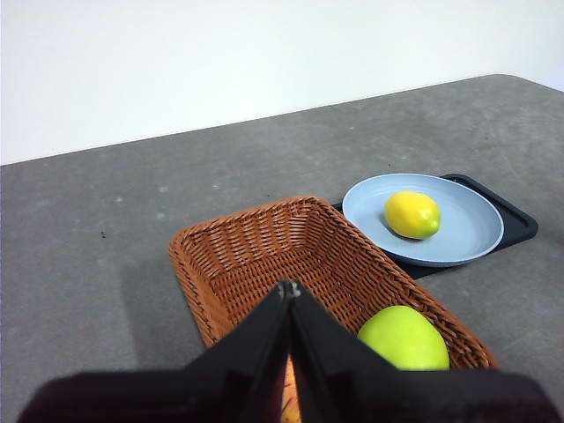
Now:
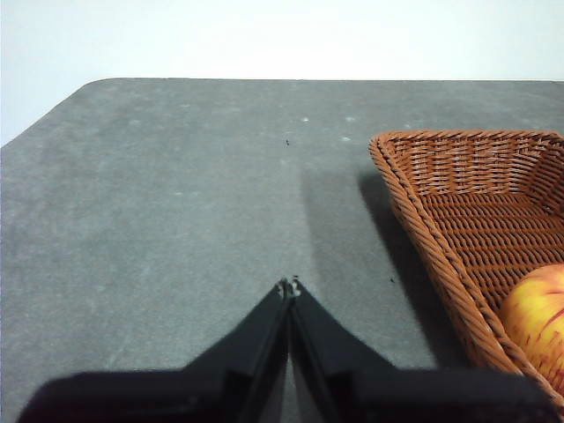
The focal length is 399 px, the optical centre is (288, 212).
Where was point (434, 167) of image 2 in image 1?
[230, 246]
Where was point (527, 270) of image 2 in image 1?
hidden
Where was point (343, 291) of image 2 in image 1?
hidden
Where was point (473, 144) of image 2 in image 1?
[256, 219]
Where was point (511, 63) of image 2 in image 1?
[296, 97]
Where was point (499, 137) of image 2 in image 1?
[274, 209]
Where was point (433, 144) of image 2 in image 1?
[224, 228]
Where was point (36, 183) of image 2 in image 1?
out of view
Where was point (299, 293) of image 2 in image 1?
on the gripper
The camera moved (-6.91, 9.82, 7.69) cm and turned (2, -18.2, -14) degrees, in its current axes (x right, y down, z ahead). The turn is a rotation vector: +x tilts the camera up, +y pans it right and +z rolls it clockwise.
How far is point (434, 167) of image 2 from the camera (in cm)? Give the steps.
In image 1: (230, 246)
Lens distortion: small
Without the rotation = (230, 246) rotated by (-2, 18.2, 14) degrees = (348, 261)
Disparity in y = 261 − 167 = 94 px
Pixels from centre = 261 − 212 = 49 px
Depth = (focal length × move down − pixels from centre × move ahead) / disparity = (399 × 9.82 − 49 × 7.69) / 94 = (3918.18 − 376.81) / 94 = 3541.37 / 94 = 37.7 cm
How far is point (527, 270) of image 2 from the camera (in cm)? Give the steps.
In image 1: hidden, so can't triangulate
Estimated depth ≈ 30.0 cm
